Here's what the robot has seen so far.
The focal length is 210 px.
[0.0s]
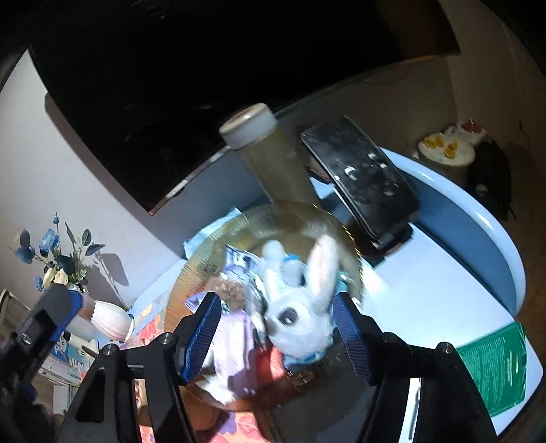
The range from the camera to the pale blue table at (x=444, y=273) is 0.190 m.
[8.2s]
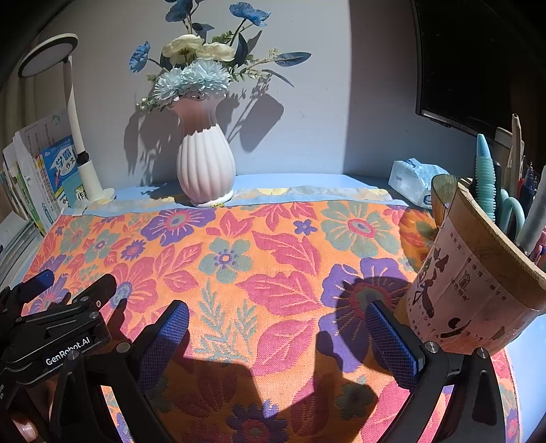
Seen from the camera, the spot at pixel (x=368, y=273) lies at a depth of 0.194 m.
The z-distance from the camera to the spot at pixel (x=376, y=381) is 0.113 m.
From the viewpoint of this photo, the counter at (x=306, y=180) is 0.384 m away.
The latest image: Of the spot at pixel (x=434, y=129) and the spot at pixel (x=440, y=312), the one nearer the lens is the spot at pixel (x=440, y=312).
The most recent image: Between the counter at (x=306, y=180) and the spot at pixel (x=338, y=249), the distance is 0.203 m.
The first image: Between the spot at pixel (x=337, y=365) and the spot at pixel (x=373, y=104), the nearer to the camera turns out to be the spot at pixel (x=337, y=365).
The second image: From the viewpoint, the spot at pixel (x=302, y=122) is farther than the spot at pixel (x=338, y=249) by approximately 0.128 m.
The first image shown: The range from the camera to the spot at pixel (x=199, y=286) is 0.334 m.
